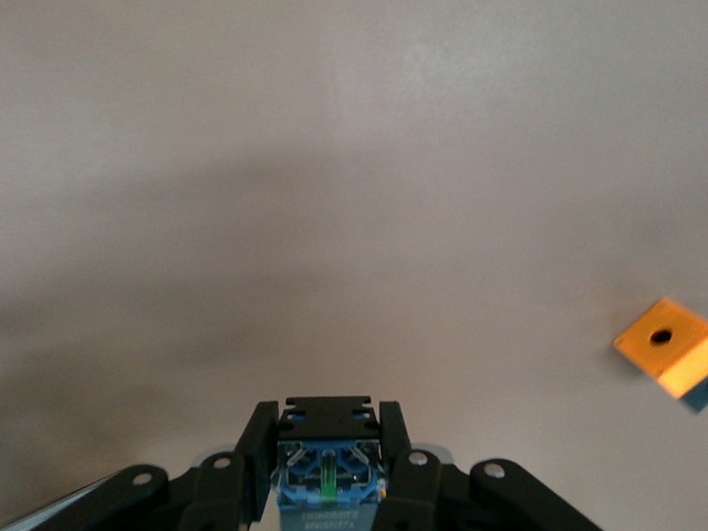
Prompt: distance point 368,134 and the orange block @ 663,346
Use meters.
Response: 0.363 meters.

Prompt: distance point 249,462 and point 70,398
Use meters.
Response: 0.481 meters.

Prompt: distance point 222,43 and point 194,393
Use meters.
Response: 0.367 meters.

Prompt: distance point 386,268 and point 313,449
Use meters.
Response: 0.313 meters.

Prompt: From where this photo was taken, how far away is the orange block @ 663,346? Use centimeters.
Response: 42.8 centimeters.

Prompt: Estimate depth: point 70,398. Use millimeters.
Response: 487 millimeters.

